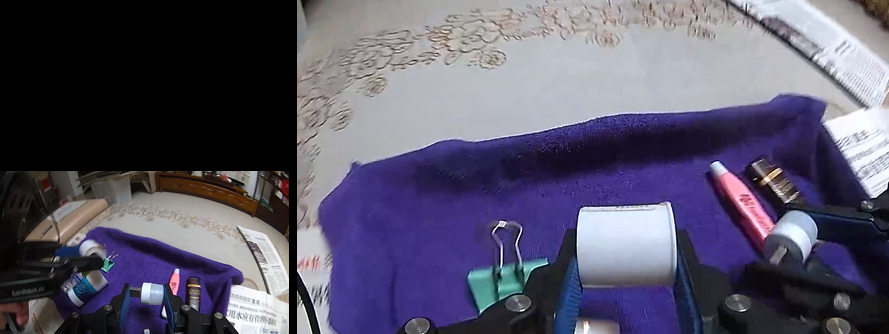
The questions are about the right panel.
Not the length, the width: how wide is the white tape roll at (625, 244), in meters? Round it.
Around 0.03 m.

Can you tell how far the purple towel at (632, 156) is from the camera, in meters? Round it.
Around 0.21 m.

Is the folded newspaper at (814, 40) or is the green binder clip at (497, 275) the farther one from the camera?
The folded newspaper.

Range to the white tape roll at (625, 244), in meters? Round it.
Around 0.10 m.

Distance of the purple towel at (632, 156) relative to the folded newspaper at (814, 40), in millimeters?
Around 342 mm.

